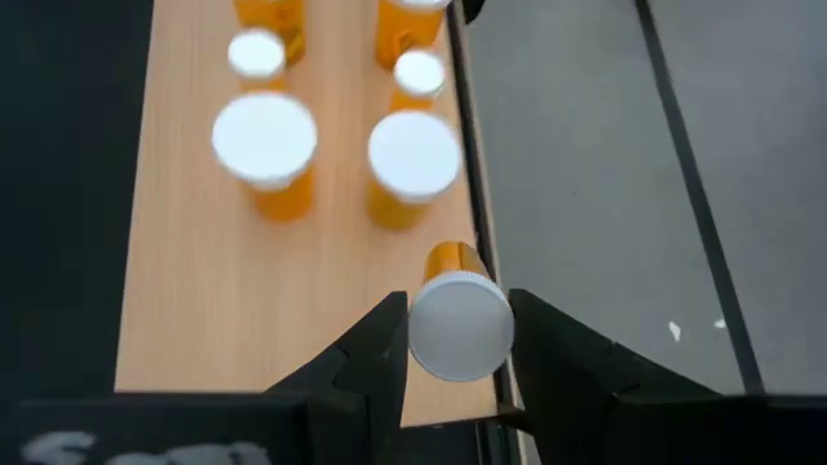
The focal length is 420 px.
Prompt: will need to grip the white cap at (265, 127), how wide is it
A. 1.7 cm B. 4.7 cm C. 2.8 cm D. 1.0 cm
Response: B

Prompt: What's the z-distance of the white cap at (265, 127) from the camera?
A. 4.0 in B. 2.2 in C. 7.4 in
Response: C

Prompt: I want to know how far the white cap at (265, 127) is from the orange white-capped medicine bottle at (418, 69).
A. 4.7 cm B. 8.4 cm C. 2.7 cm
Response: B

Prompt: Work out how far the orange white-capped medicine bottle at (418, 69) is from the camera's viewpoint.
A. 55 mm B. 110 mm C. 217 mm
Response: C

